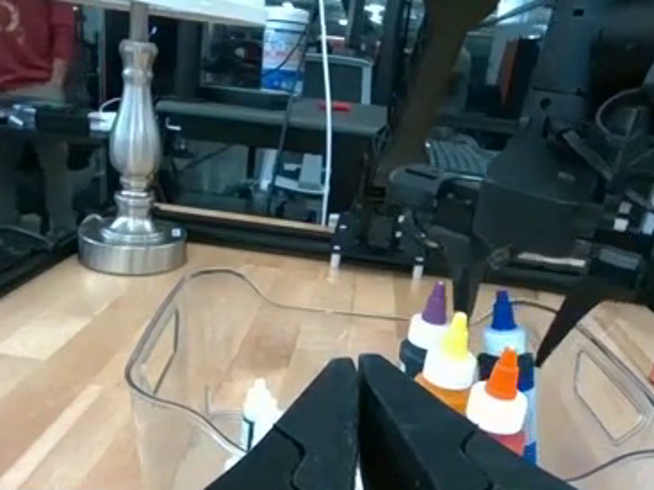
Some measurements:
I need to know which is nearer the camera, pixel 202,250 or pixel 56,316. Answer in JSON. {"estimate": "pixel 56,316"}
Looking at this photo, what's the depth of pixel 236,123 in cm? Answer in JSON. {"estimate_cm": 112.1}
What's the camera's distance to pixel 305,81 in cm? Answer in JSON. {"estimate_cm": 152.3}
Which one is farther, camera-wise: pixel 604,330 or pixel 362,449? Answer in JSON. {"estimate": "pixel 604,330"}
Let me know the depth of pixel 266,130. Measure in cm. Answer in JSON. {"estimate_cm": 112.6}
